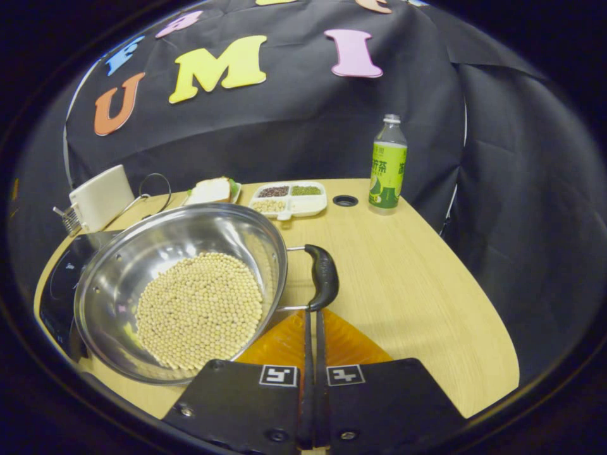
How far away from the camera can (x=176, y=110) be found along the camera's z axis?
19.27 inches

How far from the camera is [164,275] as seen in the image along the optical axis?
0.782 feet

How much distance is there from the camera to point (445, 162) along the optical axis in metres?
0.60

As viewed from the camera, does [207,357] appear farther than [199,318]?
No

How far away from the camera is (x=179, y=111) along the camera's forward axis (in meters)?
0.49

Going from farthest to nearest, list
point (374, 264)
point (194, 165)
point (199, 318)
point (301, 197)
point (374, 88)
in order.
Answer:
1. point (194, 165)
2. point (374, 88)
3. point (301, 197)
4. point (374, 264)
5. point (199, 318)

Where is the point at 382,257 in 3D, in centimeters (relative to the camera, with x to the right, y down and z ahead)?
(11.1, 4.8, 27.1)

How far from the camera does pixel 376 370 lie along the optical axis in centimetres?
5.9

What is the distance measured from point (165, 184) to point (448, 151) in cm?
106.5

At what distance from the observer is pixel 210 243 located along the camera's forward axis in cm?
28.2

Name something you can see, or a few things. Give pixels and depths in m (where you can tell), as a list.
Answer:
- steel pot (112, 284)
- divided tray (288, 199): 0.425 m
- green bottle (387, 166): 0.314 m
- black induction cooktop (56, 288)

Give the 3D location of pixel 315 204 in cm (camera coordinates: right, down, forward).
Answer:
(2.4, -5.2, 40.3)

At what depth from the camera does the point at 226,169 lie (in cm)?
64.4

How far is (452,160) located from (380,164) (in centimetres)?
54.2

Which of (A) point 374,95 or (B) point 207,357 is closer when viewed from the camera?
(B) point 207,357

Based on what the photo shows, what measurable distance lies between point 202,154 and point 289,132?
1.017 feet

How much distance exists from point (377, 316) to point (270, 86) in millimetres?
720

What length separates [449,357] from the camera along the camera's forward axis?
12.2 cm
